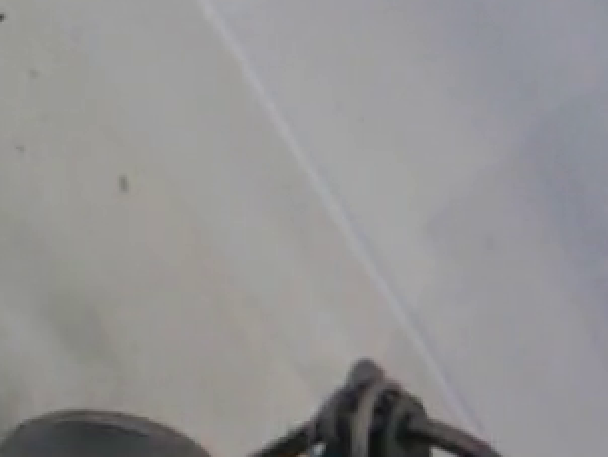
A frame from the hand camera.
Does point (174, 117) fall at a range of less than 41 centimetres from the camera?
yes
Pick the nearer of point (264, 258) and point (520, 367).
point (264, 258)
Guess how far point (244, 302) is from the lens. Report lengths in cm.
20.1 centimetres
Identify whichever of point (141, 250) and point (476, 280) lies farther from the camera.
point (476, 280)
